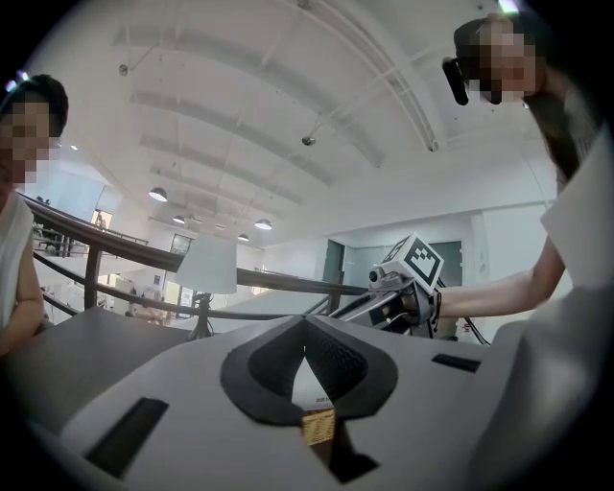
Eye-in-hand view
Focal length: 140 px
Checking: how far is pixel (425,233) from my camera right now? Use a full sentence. From where the picture was taken, pixel (425,233) is about 278.0cm away.
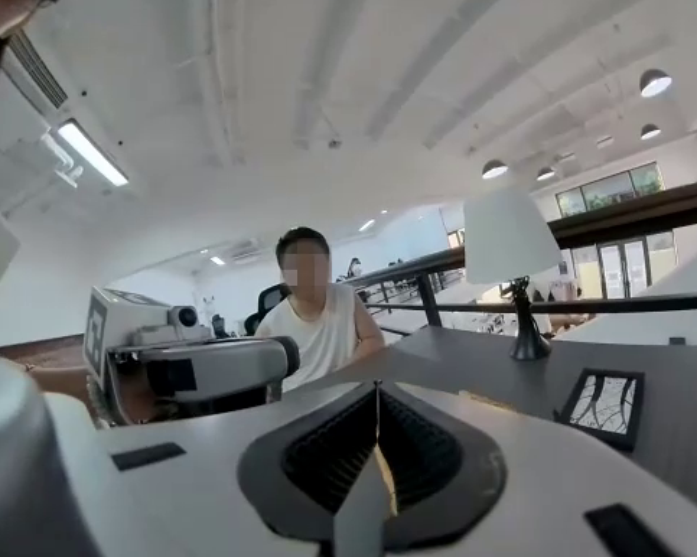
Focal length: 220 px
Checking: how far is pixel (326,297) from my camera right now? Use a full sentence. From where the picture was taken, pixel (326,297) is about 85.2cm away.
